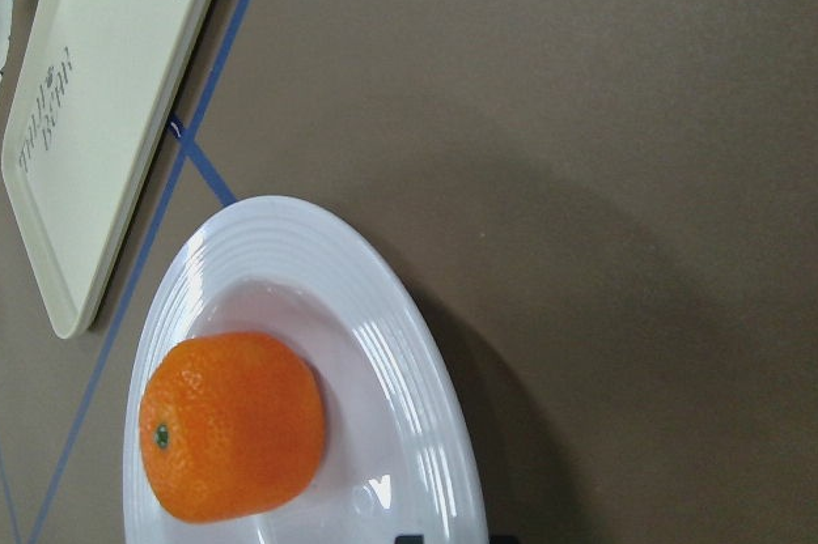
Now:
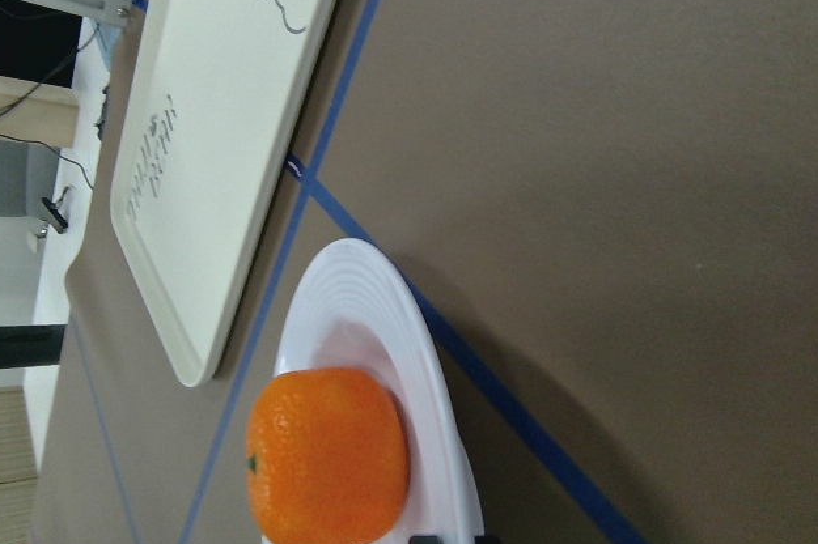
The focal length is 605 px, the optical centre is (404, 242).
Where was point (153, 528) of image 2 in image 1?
[24, 480]
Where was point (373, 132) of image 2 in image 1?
[245, 100]
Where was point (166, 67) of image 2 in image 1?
[66, 18]
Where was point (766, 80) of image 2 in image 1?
[543, 80]
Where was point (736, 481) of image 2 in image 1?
[494, 418]
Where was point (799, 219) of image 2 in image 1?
[554, 199]
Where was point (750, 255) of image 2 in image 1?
[519, 228]
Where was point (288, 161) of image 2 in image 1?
[170, 121]
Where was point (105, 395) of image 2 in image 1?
out of view
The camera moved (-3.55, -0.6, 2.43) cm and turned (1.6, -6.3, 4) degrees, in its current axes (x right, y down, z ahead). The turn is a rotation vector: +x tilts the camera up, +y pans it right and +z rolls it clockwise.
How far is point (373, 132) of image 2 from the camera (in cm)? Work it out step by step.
In image 1: (245, 100)
Lens distortion: small
Corrected for the turn = (245, 100) rotated by (-1.6, 6.3, -4) degrees = (306, 130)
Disparity in x = 306 - 373 = -67 px
Pixels from centre = 306 - 404 = -98 px
Depth = (focal length * move right - pixels from centre * move ahead) / disparity = (605 * (-3.55) - (-98) * 2.43) / (-67) = (-2147.75 - (-238.14)) / (-67) = -1909.61 / (-67) = 28.5 cm
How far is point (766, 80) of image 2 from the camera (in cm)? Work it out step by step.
In image 1: (543, 80)
Lens distortion: small
Corrected for the turn = (543, 80) rotated by (-1.6, 6.3, -4) degrees = (602, 81)
Disparity in x = 602 - 766 = -164 px
Pixels from centre = 602 - 404 = 198 px
Depth = (focal length * move right - pixels from centre * move ahead) / disparity = (605 * (-3.55) - 198 * 2.43) / (-164) = (-2147.75 - 481.14) / (-164) = -2628.89 / (-164) = 16.0 cm
